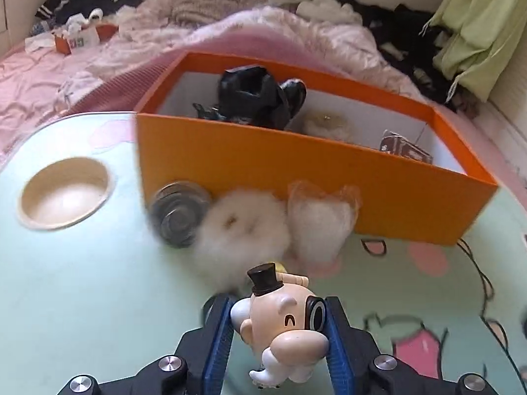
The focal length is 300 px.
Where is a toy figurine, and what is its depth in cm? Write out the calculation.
Pixel: (282, 320)
Endpoints: (241, 337), (325, 310)
Span in pixels = √((325 - 241)² + (337 - 310)²) = 88 px
Physical span ≈ 3.2 cm
Distance from the camera = focal length · physical span / span in pixels = 300 · 3.2 / 88 = 10.9 cm
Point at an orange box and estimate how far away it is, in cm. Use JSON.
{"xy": [408, 200], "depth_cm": 17.7}
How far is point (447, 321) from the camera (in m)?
0.17
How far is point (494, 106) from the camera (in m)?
0.83
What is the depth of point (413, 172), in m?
0.16
